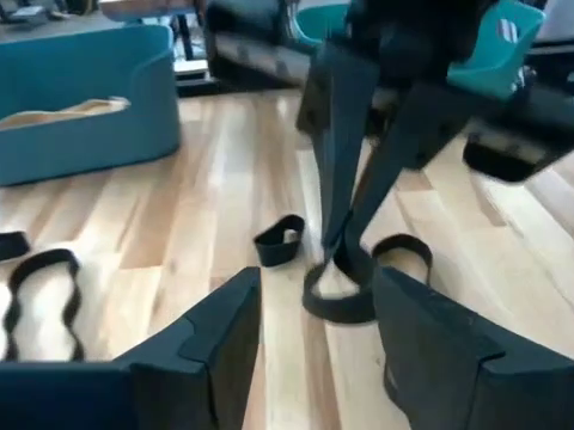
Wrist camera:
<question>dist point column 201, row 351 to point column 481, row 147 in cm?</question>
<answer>19.8cm.</answer>
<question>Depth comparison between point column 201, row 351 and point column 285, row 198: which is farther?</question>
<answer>Point column 285, row 198.</answer>
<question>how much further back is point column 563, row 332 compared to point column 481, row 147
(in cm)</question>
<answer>5.1cm.</answer>
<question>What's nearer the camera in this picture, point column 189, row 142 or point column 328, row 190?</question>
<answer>Point column 328, row 190.</answer>
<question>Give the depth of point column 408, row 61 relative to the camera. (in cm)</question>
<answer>17.2cm.</answer>
